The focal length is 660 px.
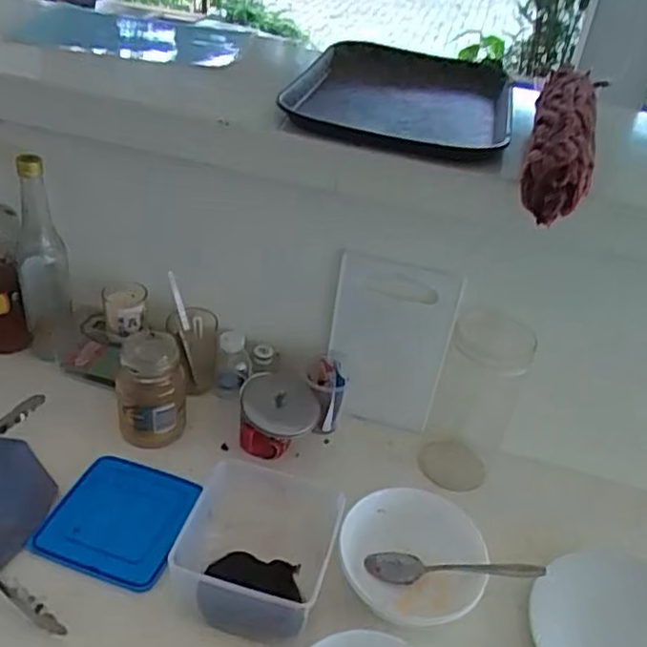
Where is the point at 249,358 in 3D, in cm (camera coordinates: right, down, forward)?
(-9.2, 4.3, 81.5)

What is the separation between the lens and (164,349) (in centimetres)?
74.8

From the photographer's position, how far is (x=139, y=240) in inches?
31.72

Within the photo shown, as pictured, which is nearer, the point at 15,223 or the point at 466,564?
the point at 466,564

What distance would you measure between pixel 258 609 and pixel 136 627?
0.125 meters

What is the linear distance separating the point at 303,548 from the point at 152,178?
1.434ft

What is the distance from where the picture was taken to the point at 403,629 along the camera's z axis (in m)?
0.622

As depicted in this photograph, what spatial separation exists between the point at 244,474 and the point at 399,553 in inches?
7.13

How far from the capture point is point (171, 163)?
71.5 cm

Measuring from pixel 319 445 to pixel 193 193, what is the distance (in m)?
0.337

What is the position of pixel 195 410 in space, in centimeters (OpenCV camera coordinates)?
(-16.5, 11.2, 84.1)

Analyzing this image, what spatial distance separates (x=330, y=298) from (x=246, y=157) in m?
0.196

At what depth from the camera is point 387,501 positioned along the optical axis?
69.8 cm

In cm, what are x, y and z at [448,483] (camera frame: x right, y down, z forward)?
(15.1, 19.4, 79.7)

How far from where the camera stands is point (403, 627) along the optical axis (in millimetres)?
622

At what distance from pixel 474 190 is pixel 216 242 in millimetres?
305

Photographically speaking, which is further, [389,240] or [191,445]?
[191,445]

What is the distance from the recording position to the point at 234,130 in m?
0.676

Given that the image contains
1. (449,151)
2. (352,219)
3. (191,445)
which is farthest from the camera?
(191,445)

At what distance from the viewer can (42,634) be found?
59.2 cm

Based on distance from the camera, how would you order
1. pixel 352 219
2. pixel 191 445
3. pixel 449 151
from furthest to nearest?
pixel 191 445, pixel 352 219, pixel 449 151

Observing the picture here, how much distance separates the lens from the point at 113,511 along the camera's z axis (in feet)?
2.284
